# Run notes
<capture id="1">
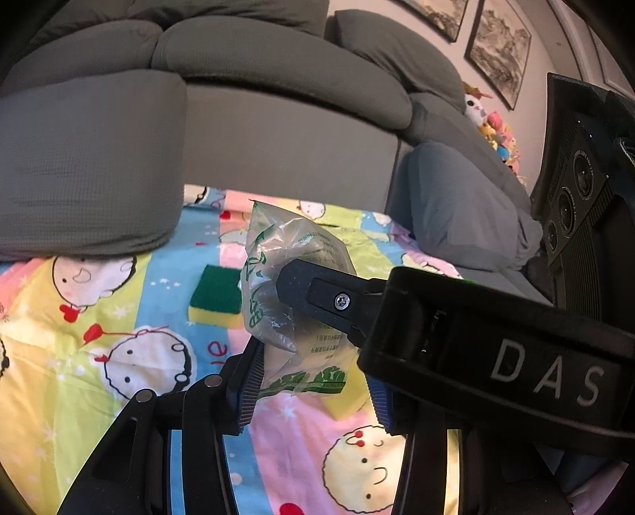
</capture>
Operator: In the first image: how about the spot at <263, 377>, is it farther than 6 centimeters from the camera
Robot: yep
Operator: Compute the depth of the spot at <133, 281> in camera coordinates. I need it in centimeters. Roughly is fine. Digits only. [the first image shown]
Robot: 28
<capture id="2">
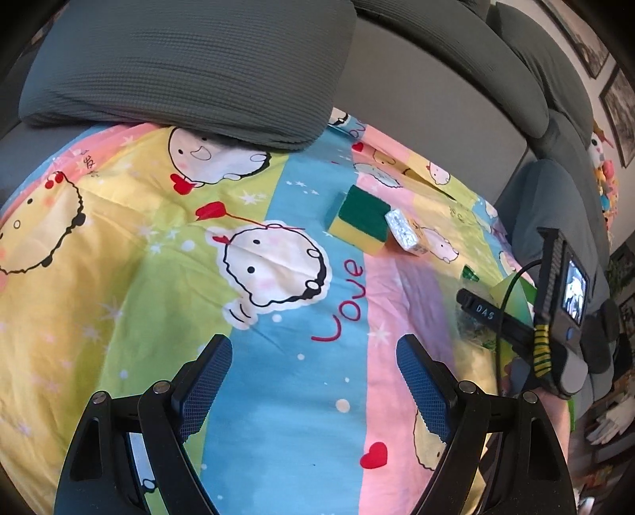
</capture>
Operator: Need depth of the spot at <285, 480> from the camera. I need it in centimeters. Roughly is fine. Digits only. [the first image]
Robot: 15
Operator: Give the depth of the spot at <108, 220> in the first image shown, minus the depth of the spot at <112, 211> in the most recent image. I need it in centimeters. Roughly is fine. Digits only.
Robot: 7
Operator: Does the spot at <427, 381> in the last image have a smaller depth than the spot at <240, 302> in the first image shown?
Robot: yep
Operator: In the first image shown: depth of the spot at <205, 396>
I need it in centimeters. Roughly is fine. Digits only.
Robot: 7
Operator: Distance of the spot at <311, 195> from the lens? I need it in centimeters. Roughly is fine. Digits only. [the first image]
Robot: 61
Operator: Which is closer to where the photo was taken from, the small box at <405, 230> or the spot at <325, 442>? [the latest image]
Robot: spot at <325, 442>
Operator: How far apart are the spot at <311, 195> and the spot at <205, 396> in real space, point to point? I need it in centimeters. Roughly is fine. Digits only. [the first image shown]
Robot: 59
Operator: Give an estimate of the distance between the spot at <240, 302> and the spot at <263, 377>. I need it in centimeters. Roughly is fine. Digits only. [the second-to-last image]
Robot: 18
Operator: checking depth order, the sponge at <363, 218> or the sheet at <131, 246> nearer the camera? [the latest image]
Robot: sheet
